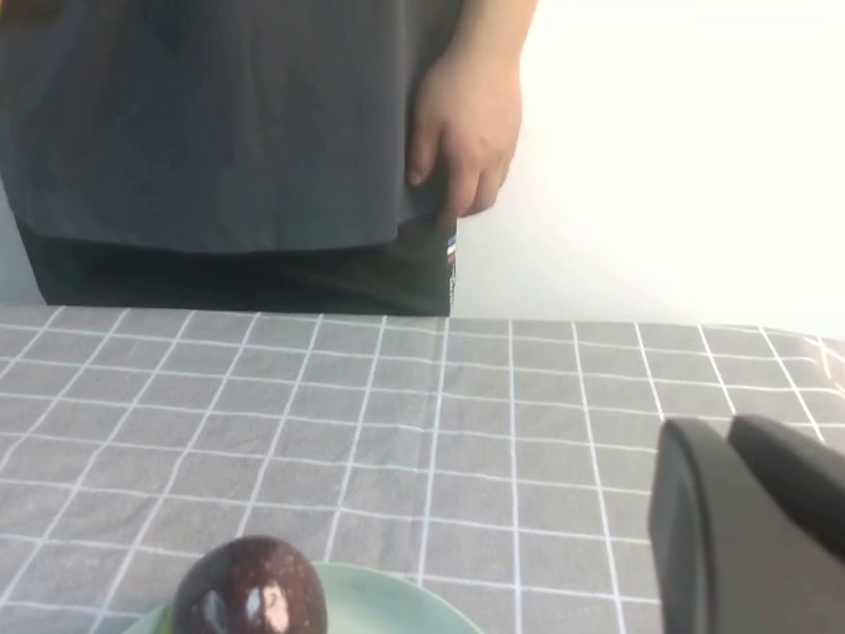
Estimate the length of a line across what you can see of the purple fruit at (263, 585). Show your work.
True size: about 5.8 cm
Opposite edges: (180, 585), (320, 585)
Size in the image = 320 - 180 = 140 px
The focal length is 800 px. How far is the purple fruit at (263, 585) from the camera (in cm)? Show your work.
Depth = focal length * true size / size in the image = 800 * 5.8 / 140 = 33.1 cm
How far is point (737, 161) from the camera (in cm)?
70.9
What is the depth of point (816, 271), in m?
0.766
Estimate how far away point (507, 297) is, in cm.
79.7
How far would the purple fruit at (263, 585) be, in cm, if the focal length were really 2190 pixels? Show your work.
Depth = focal length * true size / size in the image = 2190 * 5.8 / 140 = 90.7 cm
